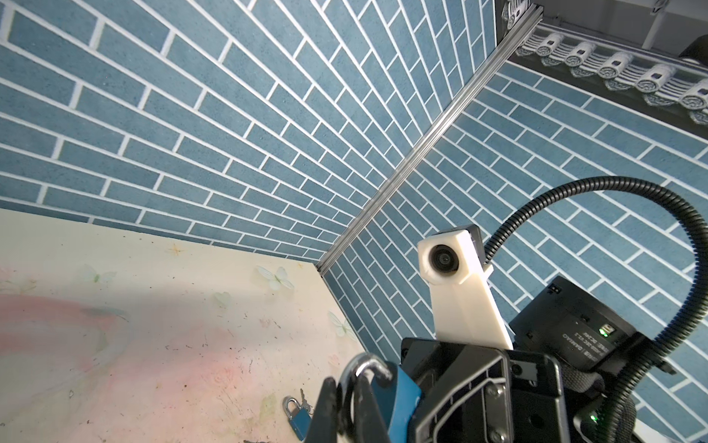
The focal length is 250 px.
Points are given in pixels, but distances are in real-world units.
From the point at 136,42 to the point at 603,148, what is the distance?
0.901m

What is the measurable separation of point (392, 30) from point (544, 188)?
0.500 metres

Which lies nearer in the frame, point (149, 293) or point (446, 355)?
point (446, 355)

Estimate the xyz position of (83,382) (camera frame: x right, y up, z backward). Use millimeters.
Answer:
(-318, -176, -269)

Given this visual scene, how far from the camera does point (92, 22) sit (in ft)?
1.026

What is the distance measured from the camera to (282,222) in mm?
698

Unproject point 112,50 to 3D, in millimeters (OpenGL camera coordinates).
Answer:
(-314, 206, -334)

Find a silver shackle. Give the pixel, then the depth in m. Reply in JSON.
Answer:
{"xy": [363, 365], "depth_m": 0.096}

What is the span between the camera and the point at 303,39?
45.8 centimetres

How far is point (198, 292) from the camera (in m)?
0.472

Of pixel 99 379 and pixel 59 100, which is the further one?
pixel 59 100

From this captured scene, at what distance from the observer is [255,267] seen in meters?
0.653

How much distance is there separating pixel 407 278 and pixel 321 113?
0.506 m

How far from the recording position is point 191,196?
50.5 cm

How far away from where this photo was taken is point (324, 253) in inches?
36.21

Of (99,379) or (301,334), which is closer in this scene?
(99,379)

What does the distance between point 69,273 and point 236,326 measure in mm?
255

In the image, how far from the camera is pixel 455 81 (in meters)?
0.753
